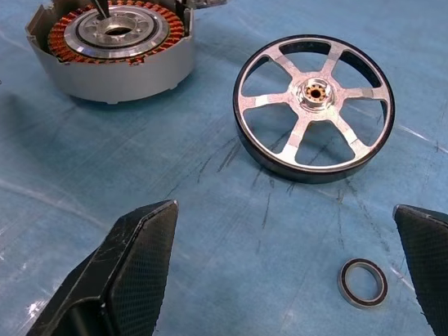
Could a parallel gripper set to 20 cm close around the silver spoked rotor at (315, 96)?
a: Yes
b: No
a
